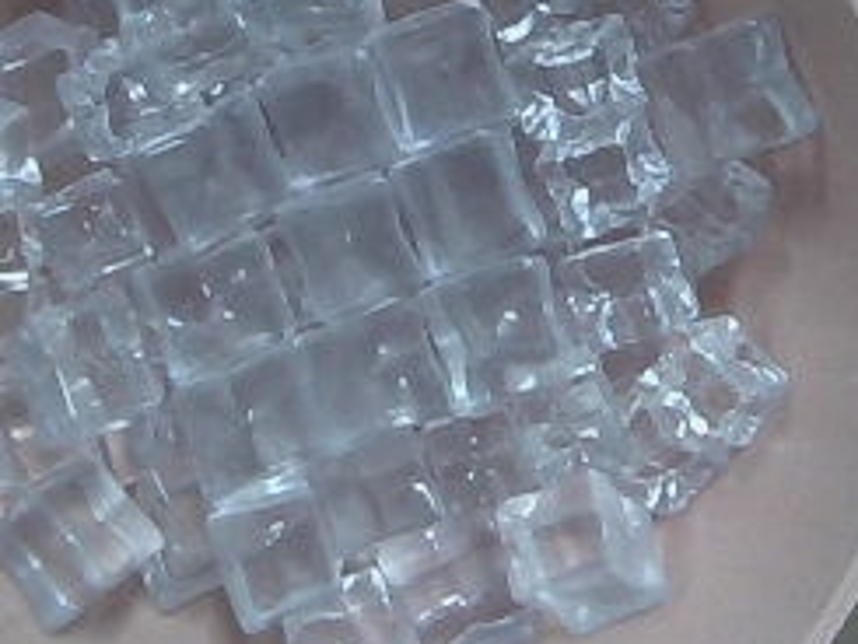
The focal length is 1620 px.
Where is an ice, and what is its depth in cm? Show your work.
Pixel: (583, 540)
Opposite edges: (552, 483), (608, 623)
Span in the image = √((608 - 552)² + (623 - 483)²) = 151 px
Real span ≈ 2.9 cm
Depth = focal length · real span / span in the image = 1620 · 2.9 / 151 = 31.1 cm
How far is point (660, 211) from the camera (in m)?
0.307
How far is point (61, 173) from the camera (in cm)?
31.4
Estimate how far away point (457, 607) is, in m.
0.311
